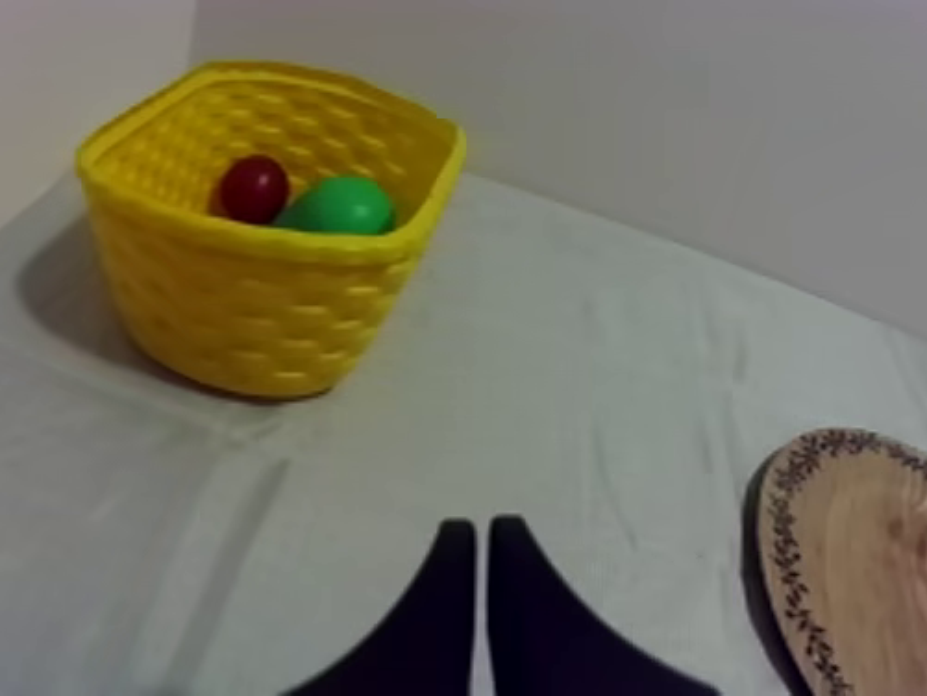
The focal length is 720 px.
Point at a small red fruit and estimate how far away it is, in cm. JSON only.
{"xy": [256, 182], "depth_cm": 44.4}
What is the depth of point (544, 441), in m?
0.397
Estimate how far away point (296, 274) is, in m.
0.295
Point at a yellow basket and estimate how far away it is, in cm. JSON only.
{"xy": [252, 302], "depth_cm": 30.4}
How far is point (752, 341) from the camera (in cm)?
53.8
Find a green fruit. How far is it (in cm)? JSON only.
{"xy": [343, 206], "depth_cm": 41.2}
